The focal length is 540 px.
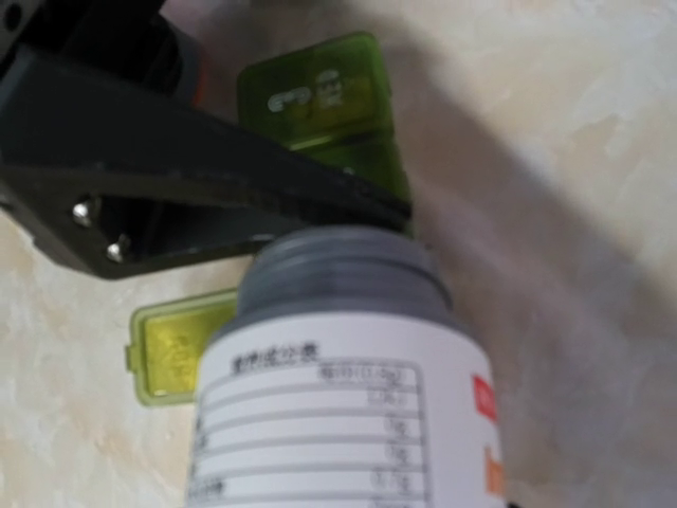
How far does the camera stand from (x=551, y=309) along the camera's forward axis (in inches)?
5.20

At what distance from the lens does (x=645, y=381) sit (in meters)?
0.122

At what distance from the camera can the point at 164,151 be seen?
0.284 ft

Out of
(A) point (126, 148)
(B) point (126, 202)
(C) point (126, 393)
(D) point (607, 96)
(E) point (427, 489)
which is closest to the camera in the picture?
(E) point (427, 489)

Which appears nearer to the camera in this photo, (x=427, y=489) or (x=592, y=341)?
(x=427, y=489)

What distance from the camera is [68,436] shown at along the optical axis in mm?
176

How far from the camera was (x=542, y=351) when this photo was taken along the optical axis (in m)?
0.131

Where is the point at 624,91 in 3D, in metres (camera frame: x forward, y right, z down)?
(0.133, 0.080, -0.044)

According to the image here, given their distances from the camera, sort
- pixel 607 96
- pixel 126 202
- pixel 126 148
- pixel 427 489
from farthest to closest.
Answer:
pixel 607 96 → pixel 126 202 → pixel 126 148 → pixel 427 489

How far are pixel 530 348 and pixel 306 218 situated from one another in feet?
0.229

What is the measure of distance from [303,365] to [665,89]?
0.127 meters

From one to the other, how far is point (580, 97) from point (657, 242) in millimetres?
44

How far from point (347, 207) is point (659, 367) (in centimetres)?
9.0

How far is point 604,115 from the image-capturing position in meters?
0.134

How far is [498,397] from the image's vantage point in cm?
13.3

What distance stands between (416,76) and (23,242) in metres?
0.161

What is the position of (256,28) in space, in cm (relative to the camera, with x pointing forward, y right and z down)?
(17.6, -2.6, -7.7)

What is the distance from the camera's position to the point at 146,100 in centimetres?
8.7

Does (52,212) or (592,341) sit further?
(592,341)

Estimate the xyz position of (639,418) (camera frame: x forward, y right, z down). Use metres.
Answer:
(0.121, 0.076, 0.041)

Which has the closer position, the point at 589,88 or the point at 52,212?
the point at 52,212

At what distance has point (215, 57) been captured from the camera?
179 mm
